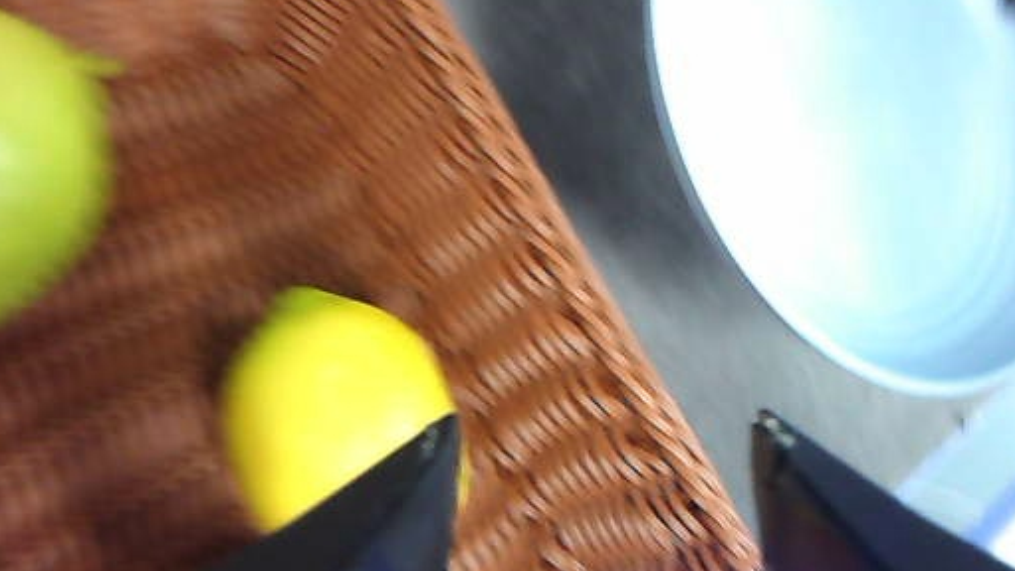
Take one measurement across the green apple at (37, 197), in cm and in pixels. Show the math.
True size: about 6.3 cm
Opposite edges: (37, 28), (37, 296)
Size in pixels = 296 - 28 = 268 px
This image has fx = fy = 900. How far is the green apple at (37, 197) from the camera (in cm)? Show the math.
Depth = focal length * true size / size in pixels = 900 * 6.3 / 268 = 21.2 cm
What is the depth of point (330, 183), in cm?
28.8
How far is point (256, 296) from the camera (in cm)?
26.8
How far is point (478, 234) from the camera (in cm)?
27.3
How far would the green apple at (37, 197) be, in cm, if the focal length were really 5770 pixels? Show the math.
Depth = focal length * true size / size in pixels = 5770 * 6.3 / 268 = 135.6 cm
